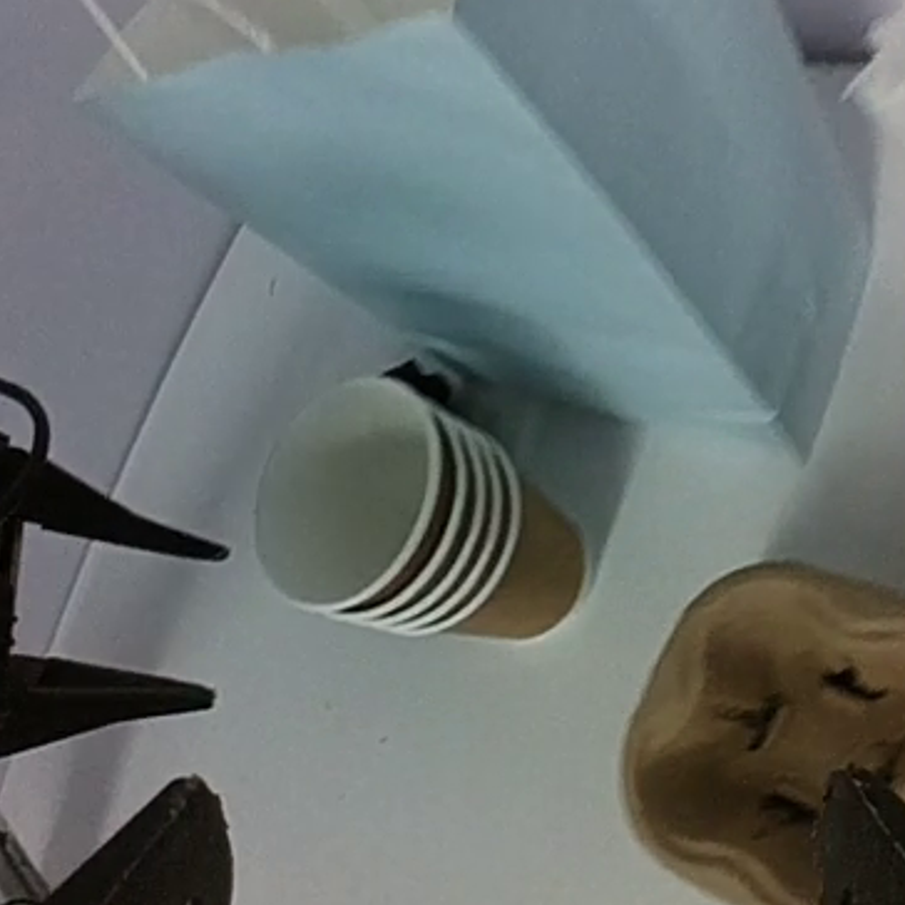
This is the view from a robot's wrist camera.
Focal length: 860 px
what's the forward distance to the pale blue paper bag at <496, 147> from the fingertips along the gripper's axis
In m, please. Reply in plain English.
Counting only the direction the gripper points, the pale blue paper bag at <496, 147> is ahead of the jaw tips by 0.149 m.
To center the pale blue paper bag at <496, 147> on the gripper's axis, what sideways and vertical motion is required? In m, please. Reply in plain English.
The alignment correction needed for the pale blue paper bag at <496, 147> in the gripper's own frame is 0.005 m to the left and 0.052 m up.
